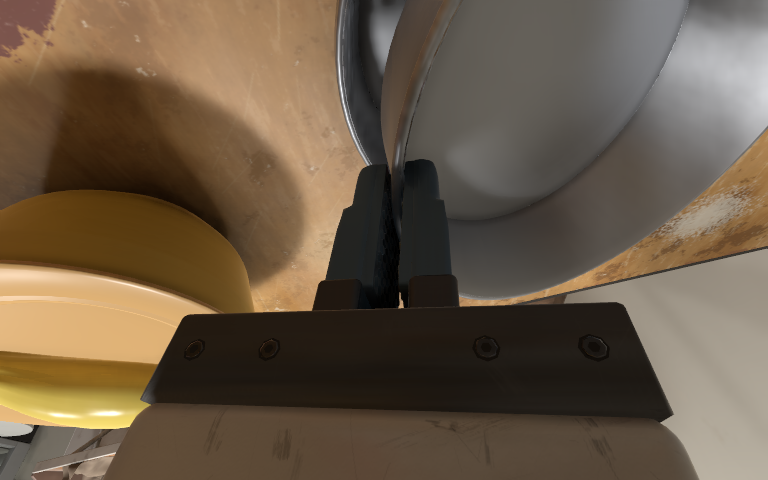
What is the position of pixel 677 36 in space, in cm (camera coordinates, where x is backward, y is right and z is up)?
(-17.3, 15.4, 10.6)

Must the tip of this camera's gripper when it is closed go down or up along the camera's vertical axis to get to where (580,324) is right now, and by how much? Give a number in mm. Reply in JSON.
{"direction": "down", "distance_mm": 31}

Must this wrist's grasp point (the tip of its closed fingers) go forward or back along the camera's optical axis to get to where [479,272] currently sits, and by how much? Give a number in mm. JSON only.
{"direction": "forward", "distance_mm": 57}

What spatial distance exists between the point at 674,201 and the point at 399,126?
0.612 feet

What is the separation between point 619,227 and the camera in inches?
7.92

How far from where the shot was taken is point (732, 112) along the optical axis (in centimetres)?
16.7

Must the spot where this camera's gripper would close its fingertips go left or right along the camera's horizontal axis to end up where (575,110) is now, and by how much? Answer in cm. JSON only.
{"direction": "right", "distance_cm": 9.8}

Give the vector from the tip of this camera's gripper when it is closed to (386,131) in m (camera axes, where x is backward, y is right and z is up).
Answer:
(-0.002, -0.007, 0.028)

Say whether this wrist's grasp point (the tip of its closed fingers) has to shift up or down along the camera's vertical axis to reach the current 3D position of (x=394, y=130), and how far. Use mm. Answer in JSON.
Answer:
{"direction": "up", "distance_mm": 22}

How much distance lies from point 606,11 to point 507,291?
5.57 inches

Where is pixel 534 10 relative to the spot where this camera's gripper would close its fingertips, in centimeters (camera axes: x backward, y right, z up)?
(-0.8, 5.5, 8.1)

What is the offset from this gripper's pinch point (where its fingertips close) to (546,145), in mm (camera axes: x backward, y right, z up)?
(-63, 88, 40)

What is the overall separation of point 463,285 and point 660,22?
0.16 meters

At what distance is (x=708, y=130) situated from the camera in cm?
17.6

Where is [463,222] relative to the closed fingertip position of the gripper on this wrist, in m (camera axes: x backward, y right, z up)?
(-0.082, 0.043, -0.004)

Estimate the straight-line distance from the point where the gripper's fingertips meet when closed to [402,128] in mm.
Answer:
40

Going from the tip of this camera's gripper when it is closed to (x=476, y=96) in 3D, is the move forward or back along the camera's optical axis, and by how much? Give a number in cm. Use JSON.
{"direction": "forward", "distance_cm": 2.6}

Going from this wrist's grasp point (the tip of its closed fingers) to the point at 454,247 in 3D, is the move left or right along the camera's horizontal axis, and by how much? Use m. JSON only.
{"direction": "right", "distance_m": 0.033}

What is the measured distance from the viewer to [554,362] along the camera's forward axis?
56 mm

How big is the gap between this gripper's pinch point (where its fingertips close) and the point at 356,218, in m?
0.04
